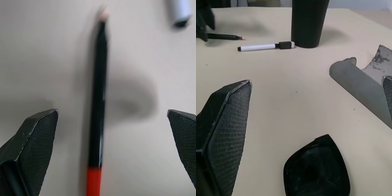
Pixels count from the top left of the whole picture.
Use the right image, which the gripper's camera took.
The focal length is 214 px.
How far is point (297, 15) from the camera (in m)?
0.408
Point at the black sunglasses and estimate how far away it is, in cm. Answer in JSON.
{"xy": [317, 170], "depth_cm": 17.9}
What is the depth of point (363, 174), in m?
0.200
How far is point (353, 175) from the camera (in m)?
0.199
